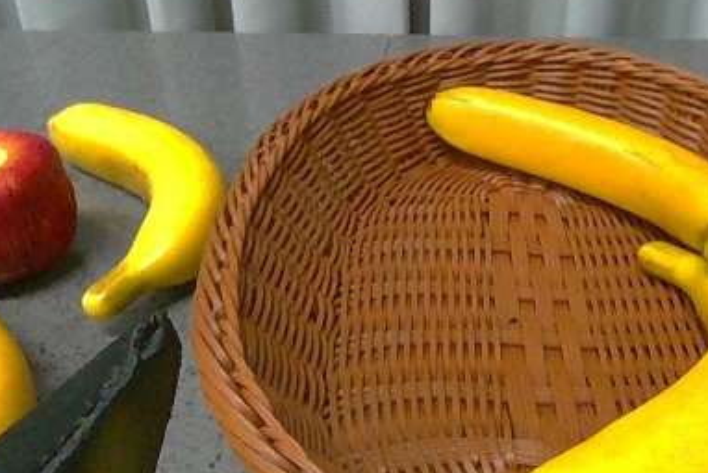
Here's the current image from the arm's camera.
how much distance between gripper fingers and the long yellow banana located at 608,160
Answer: 27.4 centimetres
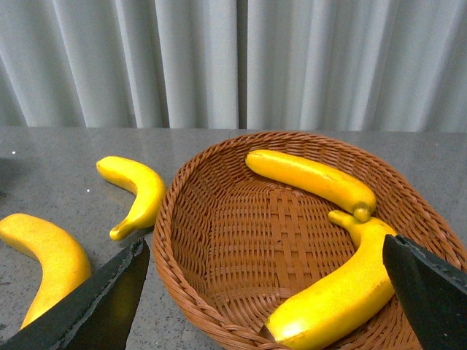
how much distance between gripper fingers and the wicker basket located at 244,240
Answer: 21.6 centimetres
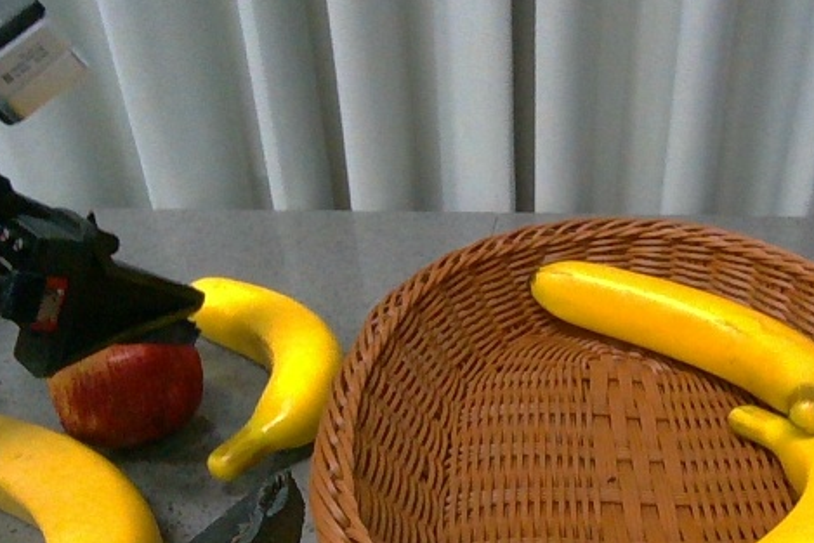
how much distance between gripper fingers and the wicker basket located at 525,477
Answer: 21.4 centimetres
